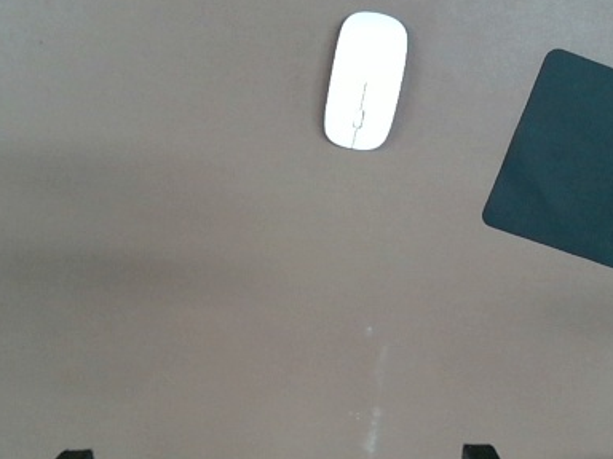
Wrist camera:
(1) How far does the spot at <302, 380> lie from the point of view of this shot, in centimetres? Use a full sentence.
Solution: The camera sees the spot at <302, 380> at a depth of 59.2 cm.
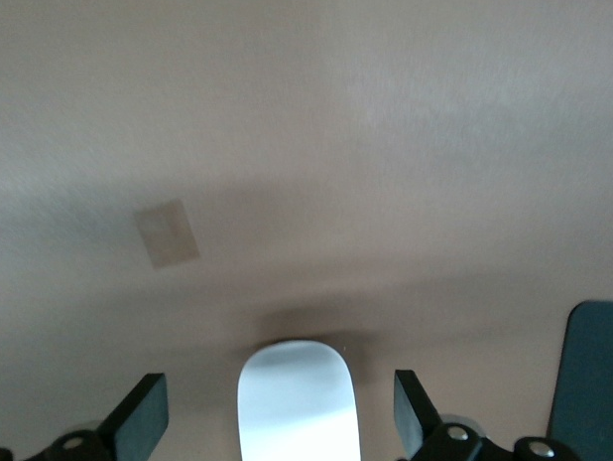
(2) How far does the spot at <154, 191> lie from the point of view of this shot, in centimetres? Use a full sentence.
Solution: The camera sees the spot at <154, 191> at a depth of 17.9 cm.
